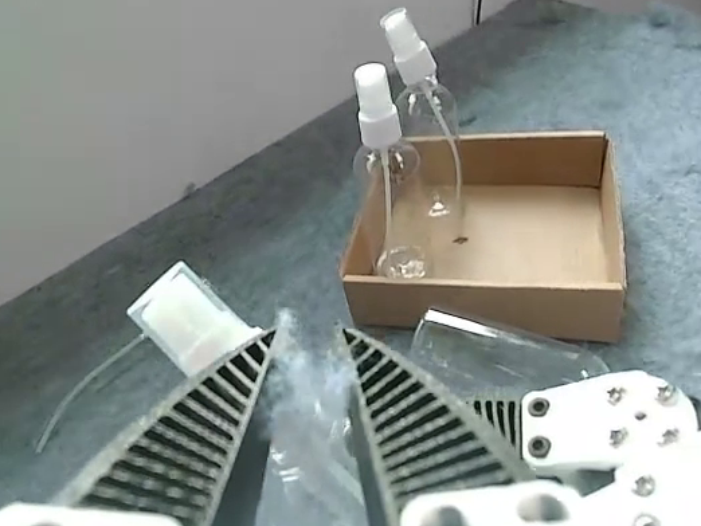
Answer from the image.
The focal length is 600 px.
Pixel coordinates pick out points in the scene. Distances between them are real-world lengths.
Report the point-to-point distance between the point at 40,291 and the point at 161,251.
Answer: 3.9 inches
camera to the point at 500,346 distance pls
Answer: 13.3 inches
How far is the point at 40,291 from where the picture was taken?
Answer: 18.6 inches
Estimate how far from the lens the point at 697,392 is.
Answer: 12.3 inches
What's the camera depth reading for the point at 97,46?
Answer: 17.0 inches
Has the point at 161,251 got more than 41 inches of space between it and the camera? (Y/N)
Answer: N
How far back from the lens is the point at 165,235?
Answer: 19.6 inches
